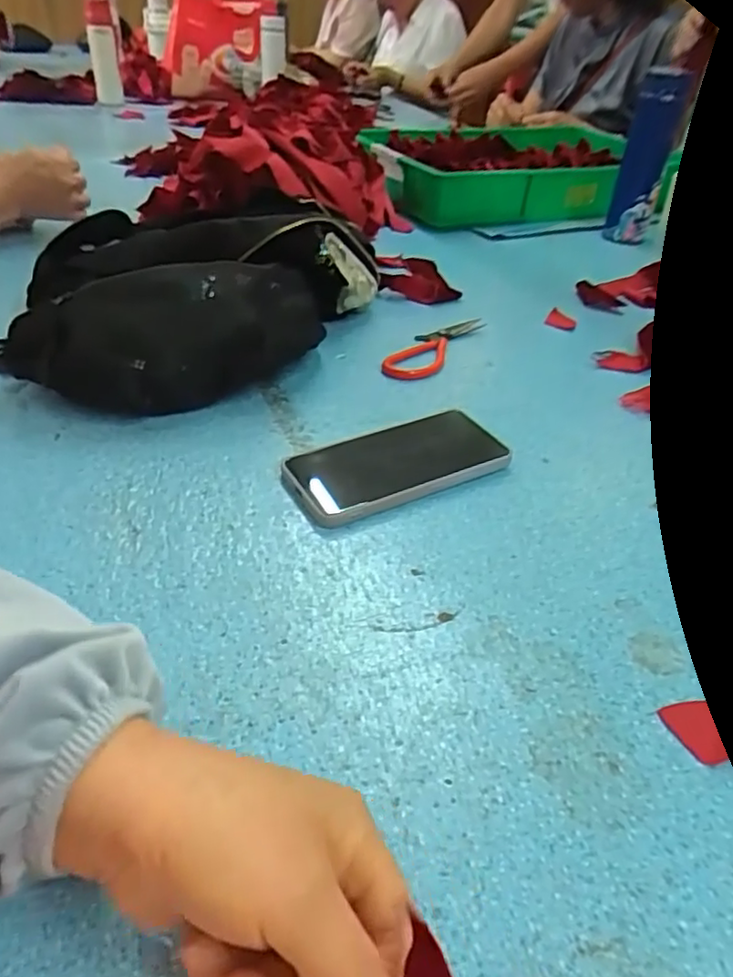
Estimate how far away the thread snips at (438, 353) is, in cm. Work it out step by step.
Edge pixels: (390, 378), (480, 319)
Actual size across the line of sight: about 11.0 cm
Apparent size = sqrt((480 - 390)^2 + (378 - 319)^2) = 108 px
Focal length: about 640 px
Distance from the camera = focal length * actual size / apparent size = 640 * 11.0 / 108 = 65.2 cm
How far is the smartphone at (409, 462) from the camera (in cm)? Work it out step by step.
Edge pixels: (294, 498), (491, 433)
Actual size across the line of sight: about 15.6 cm
Apparent size = sqrt((491 - 294)^2 + (498 - 433)^2) = 207 px
Distance from the camera = focal length * actual size / apparent size = 640 * 15.6 / 207 = 48.2 cm
